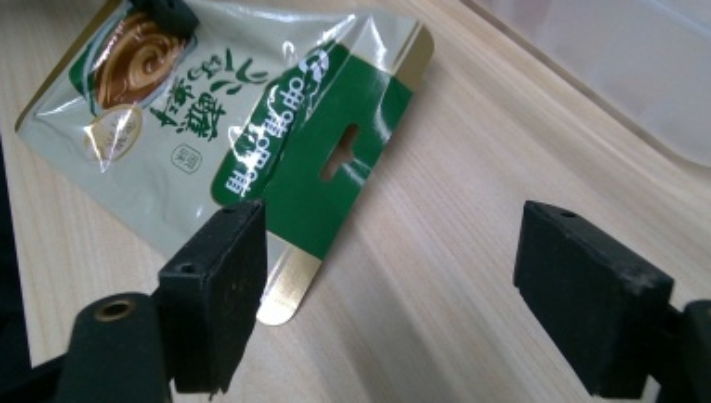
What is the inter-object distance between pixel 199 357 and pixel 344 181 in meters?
0.089

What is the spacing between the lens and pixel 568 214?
0.087 meters

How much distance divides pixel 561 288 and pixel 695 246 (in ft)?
0.273

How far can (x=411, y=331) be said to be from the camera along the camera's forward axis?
0.130 metres

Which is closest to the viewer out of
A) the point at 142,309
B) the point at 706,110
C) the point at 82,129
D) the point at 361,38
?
the point at 142,309

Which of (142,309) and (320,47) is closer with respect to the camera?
(142,309)

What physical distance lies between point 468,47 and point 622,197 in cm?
9.0

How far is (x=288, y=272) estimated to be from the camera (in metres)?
0.143

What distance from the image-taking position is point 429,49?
6.19 inches

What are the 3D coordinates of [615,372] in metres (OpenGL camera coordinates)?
(0.043, -0.029, -0.068)

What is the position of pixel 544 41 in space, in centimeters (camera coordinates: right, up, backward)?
(7.5, 6.3, -15.8)

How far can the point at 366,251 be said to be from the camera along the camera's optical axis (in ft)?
0.472

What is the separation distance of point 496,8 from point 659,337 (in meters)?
0.152

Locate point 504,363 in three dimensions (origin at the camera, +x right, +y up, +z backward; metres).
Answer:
(0.045, -0.048, -0.122)

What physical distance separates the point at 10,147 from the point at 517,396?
0.243 metres

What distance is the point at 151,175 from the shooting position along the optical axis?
173 mm

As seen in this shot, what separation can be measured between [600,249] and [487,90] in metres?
0.112

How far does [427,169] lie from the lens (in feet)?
0.509

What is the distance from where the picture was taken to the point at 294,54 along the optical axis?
0.160 metres

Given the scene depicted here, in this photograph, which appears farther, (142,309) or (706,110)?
(706,110)

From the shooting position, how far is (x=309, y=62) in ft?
0.513

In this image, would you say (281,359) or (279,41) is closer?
(281,359)

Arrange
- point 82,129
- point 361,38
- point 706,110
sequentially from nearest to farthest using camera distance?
point 706,110 → point 361,38 → point 82,129
